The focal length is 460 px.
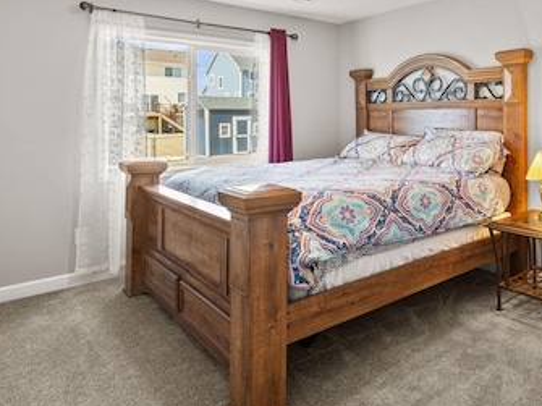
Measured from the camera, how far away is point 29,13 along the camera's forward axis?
337cm

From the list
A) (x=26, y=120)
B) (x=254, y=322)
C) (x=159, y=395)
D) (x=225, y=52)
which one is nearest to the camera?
(x=254, y=322)

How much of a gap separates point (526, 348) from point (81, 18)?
3652 millimetres

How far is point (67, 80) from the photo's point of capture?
3.55 m

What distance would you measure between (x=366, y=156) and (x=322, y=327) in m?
2.05

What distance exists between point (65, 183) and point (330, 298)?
235cm

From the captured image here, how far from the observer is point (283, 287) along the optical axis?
1.98 meters

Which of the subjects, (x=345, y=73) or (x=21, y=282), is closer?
(x=21, y=282)

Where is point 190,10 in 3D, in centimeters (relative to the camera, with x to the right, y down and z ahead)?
(-66, -164, 392)

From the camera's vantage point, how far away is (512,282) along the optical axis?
3013 millimetres

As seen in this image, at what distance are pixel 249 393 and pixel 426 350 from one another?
1015 mm

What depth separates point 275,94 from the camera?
434 centimetres

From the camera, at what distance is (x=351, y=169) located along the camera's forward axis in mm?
3362

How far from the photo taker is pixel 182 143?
4179mm

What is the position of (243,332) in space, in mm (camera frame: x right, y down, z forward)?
(-89, 504, 1956)

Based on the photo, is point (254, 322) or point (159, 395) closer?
point (254, 322)

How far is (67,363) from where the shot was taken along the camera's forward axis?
2.64 meters

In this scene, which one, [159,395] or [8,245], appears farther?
[8,245]

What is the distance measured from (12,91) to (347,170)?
7.67 ft

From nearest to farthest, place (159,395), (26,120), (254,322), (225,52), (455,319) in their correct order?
(254,322)
(159,395)
(455,319)
(26,120)
(225,52)

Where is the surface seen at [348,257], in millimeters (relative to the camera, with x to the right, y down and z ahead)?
(395, 263, 2276)

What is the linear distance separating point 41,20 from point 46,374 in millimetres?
2325

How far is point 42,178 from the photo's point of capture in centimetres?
358
